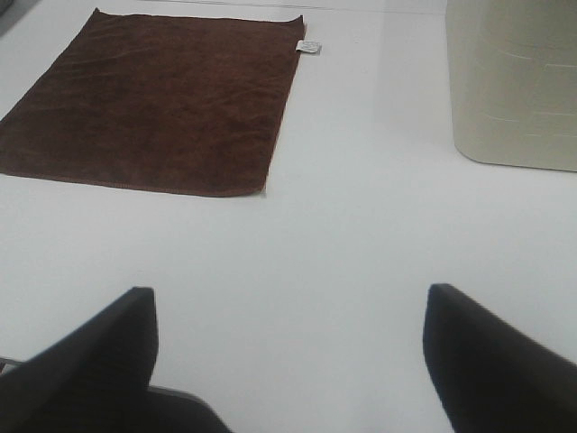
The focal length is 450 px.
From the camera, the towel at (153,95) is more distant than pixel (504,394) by 45.7cm.
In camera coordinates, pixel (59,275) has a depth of 39.8cm.
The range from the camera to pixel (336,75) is 55.6cm.
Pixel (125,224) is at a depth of 42.9cm.
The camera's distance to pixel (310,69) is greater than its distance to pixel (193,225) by 13.8cm.
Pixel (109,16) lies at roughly 64.5cm from the camera.
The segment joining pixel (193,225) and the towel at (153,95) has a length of 20.1cm.
